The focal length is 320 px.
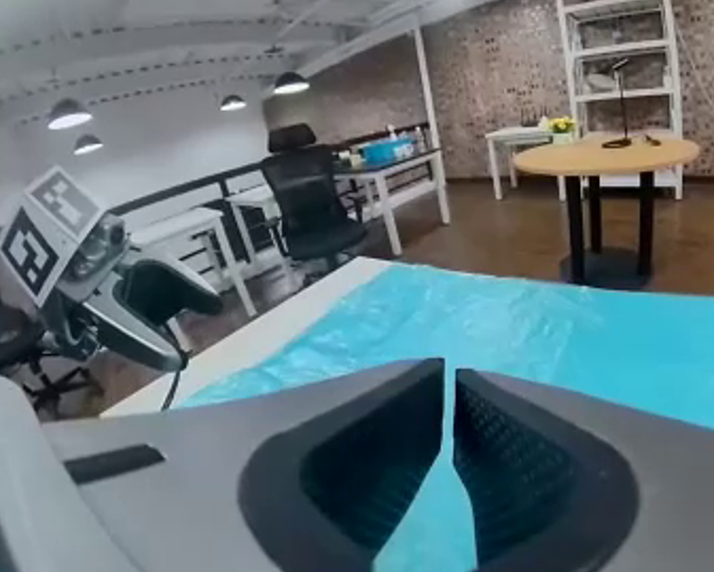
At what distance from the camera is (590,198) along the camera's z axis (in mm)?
1584

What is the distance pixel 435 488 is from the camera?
27.1cm

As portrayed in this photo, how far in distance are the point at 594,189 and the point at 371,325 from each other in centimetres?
184.0

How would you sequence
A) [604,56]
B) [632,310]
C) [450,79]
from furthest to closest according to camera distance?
[450,79] > [604,56] > [632,310]

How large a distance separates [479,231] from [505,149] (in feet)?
5.49

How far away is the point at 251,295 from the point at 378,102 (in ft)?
12.43

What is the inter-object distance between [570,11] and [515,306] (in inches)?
122.80

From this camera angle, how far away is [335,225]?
2.26 m

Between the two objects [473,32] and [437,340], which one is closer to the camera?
[437,340]

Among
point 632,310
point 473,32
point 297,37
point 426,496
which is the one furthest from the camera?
point 297,37

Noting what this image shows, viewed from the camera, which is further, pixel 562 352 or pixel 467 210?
pixel 467 210

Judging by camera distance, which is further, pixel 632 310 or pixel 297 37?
pixel 297 37

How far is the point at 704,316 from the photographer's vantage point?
25.8 centimetres

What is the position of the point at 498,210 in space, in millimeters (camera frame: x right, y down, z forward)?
(1393, -716, 2894)

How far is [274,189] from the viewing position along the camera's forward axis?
221.0 cm

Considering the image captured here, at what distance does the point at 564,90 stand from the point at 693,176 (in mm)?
1749

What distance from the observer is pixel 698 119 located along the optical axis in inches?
64.39

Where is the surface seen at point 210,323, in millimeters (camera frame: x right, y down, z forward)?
(-1109, 304, 2519)

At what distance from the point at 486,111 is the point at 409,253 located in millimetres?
2385

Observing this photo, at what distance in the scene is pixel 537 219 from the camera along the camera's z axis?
8.100 feet

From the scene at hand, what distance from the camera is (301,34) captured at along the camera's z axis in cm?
414.1

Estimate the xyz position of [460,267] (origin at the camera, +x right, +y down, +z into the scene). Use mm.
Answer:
(722, -110, 2189)

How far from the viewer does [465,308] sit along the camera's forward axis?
1.584 ft
